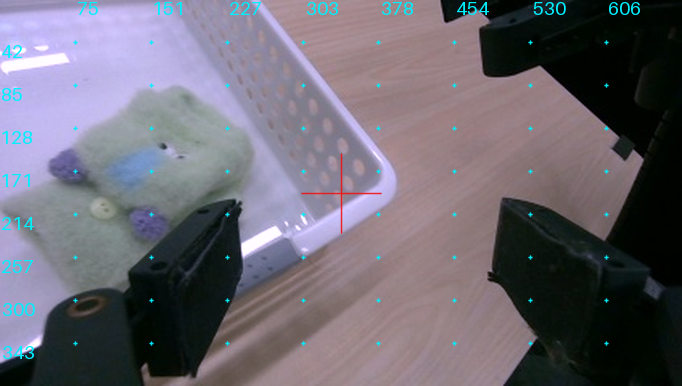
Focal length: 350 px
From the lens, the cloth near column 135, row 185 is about 0.164 m away.
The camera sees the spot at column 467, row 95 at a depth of 0.382 m.
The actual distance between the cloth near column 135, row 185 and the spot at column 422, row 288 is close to 0.184 m.
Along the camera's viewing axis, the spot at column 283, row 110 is 0.223 m out.
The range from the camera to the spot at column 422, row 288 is 0.239 m.
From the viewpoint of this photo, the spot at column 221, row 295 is 0.081 m away.
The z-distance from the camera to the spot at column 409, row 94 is 0.350 m.
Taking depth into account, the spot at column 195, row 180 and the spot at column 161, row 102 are 0.053 m apart.
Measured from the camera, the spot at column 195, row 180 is 0.176 m away.
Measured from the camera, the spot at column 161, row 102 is 0.191 m away.
